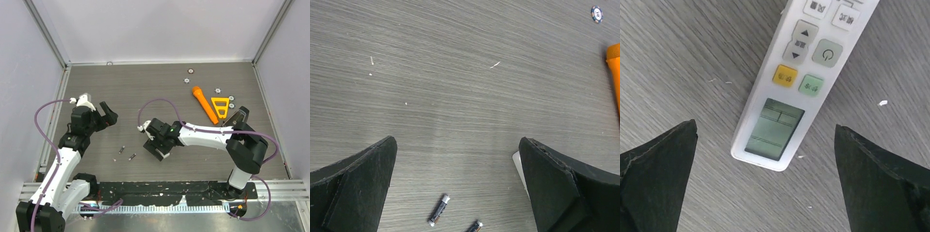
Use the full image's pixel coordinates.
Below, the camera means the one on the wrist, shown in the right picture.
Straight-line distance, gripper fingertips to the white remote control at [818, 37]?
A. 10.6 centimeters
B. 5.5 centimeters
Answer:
B
